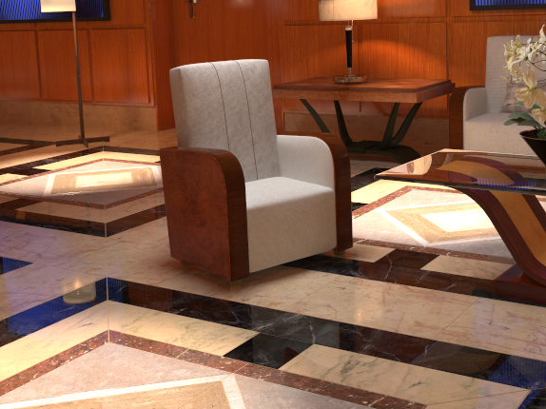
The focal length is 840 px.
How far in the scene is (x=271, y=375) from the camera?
9.60 feet

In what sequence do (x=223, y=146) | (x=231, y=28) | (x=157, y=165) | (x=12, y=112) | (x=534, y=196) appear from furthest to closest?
1. (x=12, y=112)
2. (x=231, y=28)
3. (x=157, y=165)
4. (x=223, y=146)
5. (x=534, y=196)

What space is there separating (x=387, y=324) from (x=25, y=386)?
4.38ft

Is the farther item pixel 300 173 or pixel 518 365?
pixel 300 173

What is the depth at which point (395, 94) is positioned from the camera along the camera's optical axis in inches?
236

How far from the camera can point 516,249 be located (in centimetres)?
348

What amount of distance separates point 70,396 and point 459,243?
86.7 inches

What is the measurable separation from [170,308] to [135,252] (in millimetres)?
885

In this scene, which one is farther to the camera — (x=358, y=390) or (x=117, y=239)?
(x=117, y=239)

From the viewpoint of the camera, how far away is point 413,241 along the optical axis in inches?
172

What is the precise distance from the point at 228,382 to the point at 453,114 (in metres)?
3.59

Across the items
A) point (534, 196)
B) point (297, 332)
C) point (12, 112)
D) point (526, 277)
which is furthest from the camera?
point (12, 112)

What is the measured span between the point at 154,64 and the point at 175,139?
928mm

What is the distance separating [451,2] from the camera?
21.4 ft

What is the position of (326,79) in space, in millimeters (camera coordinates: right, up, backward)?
(443, 1031, -6889)

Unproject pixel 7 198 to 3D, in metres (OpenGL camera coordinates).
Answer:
(-1.80, 0.05, -5.80)

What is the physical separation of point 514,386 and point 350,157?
409cm

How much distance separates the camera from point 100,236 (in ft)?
15.6

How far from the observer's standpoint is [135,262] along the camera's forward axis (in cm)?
425

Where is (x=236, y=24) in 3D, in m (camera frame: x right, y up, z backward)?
(-0.36, 1.76, -8.14)

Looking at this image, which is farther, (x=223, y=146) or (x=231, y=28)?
(x=231, y=28)

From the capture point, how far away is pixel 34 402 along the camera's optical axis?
9.24 feet

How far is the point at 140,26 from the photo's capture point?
8.37 metres
